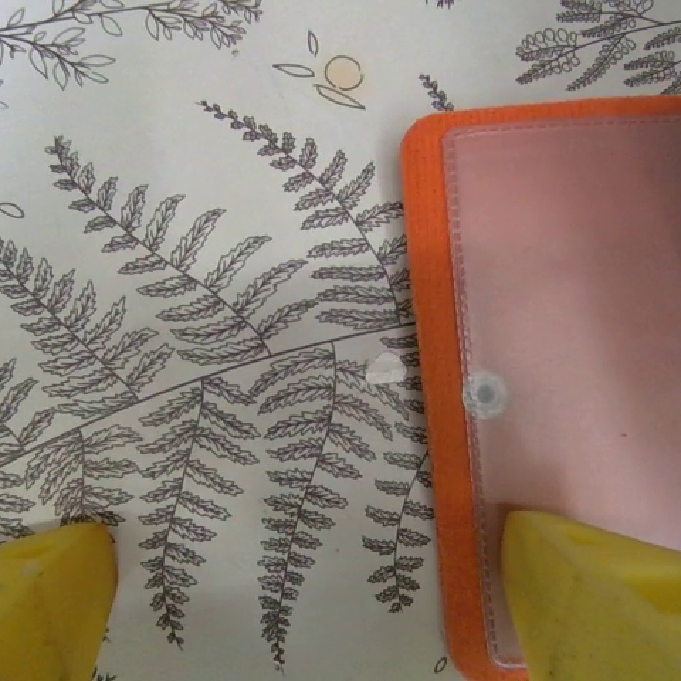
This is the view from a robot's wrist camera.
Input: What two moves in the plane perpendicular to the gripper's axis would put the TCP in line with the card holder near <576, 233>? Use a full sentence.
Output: To line the gripper up with the card holder near <576, 233> in its own frame, it should move 49 mm right and 46 mm up.
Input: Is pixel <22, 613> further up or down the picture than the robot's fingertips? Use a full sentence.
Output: Pixel <22, 613> is further down in the picture.
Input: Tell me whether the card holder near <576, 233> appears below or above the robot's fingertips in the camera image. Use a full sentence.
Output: In the camera image, the card holder near <576, 233> is above the robot's fingertips.
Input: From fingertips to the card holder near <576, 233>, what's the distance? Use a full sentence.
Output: From the end effector fingertips to the card holder near <576, 233> it is 74 mm.
